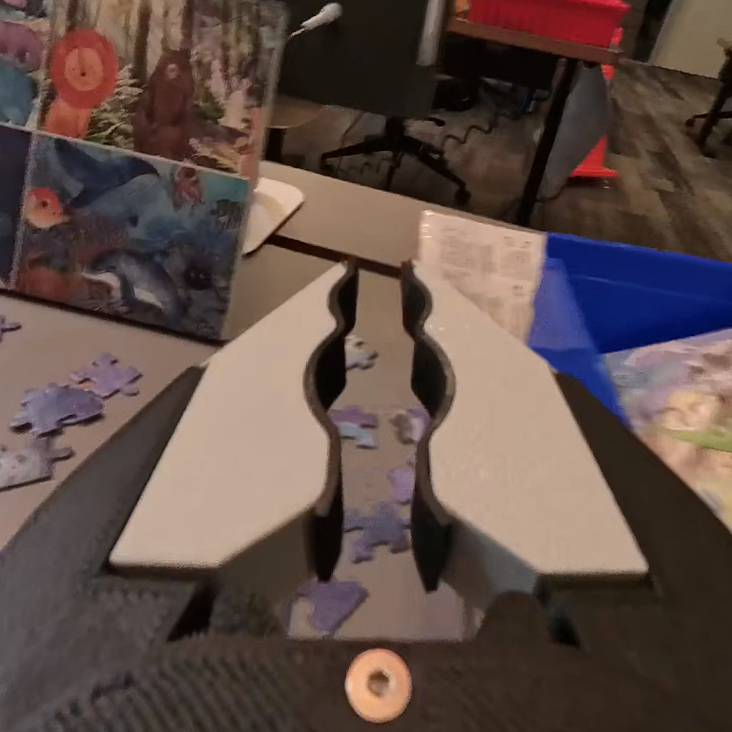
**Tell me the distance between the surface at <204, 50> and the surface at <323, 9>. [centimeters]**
8.1 cm

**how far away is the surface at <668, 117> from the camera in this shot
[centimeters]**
420.8 cm

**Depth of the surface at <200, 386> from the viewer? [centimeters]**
9.3 cm

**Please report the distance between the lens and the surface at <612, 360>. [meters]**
0.363 m

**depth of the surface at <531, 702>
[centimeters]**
5.2 cm

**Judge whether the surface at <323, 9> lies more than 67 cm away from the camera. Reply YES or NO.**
NO

